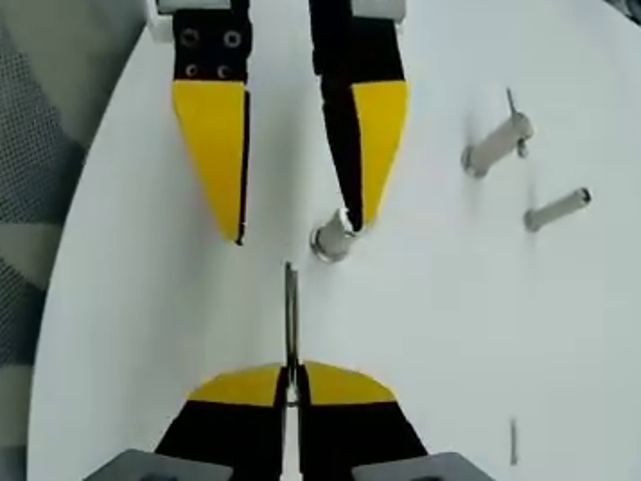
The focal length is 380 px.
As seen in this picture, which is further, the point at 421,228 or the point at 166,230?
the point at 421,228

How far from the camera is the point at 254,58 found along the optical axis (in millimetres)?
259

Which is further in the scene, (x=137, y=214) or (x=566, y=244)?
(x=566, y=244)

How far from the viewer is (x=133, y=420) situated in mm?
192

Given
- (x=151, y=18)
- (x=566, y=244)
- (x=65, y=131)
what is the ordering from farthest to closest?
1. (x=566, y=244)
2. (x=65, y=131)
3. (x=151, y=18)

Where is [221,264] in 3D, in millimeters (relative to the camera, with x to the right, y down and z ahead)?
(-59, 15, 224)

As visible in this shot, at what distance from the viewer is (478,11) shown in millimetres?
321

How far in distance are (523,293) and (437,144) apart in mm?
131

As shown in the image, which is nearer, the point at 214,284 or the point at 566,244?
the point at 214,284

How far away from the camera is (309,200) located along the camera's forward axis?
24.3cm

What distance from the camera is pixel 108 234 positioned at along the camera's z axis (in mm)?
214

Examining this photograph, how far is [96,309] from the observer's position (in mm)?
202

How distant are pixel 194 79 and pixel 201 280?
0.15 metres

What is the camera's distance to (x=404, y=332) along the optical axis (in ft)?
0.77

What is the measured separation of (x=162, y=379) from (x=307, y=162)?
0.17 m

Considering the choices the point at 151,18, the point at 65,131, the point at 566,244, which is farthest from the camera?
the point at 566,244

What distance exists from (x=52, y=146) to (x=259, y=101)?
160 mm

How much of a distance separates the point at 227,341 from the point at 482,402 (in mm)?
179

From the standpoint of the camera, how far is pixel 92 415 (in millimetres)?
187

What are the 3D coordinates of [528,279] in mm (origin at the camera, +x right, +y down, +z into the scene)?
(161, 33, 262)

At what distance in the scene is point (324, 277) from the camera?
0.768 feet

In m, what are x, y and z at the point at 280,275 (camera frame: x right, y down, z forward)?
(-0.024, 0.021, 0.229)

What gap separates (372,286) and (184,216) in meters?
0.13
